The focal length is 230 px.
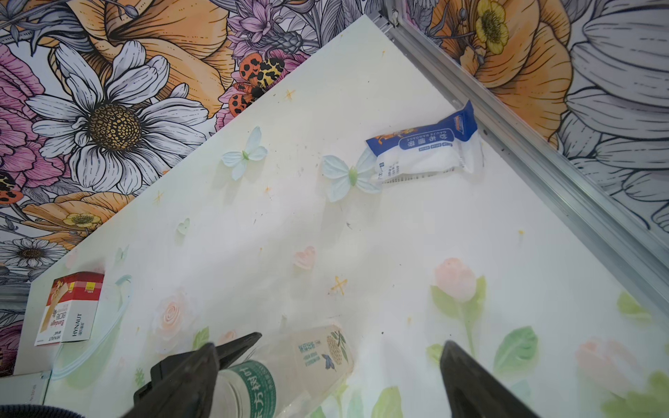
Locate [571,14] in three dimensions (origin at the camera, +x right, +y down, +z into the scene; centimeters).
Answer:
(22.7, -17.8, 21.9)

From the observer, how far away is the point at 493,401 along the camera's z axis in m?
0.065

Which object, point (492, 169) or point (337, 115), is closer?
point (492, 169)

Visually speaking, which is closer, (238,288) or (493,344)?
(493,344)

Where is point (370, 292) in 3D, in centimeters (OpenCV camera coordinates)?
(5.5, 9.0, 30.3)

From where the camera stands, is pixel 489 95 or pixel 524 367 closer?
pixel 524 367

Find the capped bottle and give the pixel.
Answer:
(290, 368)

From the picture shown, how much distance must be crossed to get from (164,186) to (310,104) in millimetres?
393

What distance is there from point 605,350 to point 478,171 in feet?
0.618

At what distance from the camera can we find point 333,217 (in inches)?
14.07

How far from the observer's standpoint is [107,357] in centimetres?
46.0

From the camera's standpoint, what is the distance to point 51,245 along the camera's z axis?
60.0 centimetres

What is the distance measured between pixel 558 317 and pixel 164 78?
2.140ft

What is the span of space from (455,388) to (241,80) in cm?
56.3

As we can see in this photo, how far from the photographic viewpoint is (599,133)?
249 millimetres

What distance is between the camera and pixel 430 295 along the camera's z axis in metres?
0.276

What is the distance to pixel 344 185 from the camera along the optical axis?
36.7 centimetres

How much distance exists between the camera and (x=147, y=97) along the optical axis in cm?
44.0
